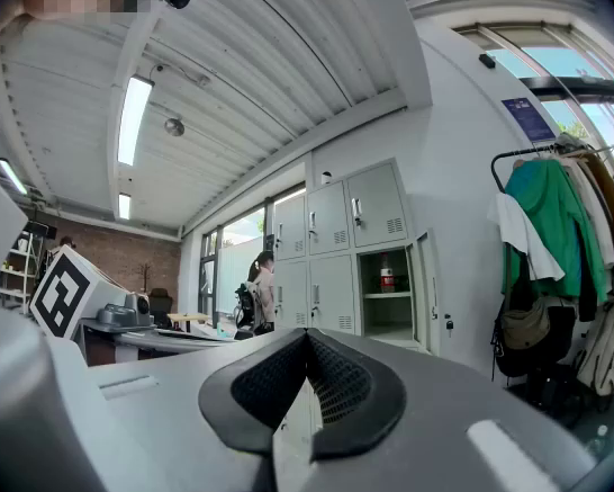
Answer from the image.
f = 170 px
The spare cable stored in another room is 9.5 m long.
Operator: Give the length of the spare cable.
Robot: 9.5 m
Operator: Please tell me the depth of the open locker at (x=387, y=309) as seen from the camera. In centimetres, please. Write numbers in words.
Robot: one hundred two centimetres
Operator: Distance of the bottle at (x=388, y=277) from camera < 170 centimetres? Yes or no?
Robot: yes
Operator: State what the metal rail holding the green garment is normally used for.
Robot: Hanging clothes
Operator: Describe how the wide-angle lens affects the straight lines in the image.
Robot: They look curved, fisheye-style
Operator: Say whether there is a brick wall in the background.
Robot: Yes, there is a brick wall in the background.
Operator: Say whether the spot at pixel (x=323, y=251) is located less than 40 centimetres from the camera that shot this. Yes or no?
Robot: no
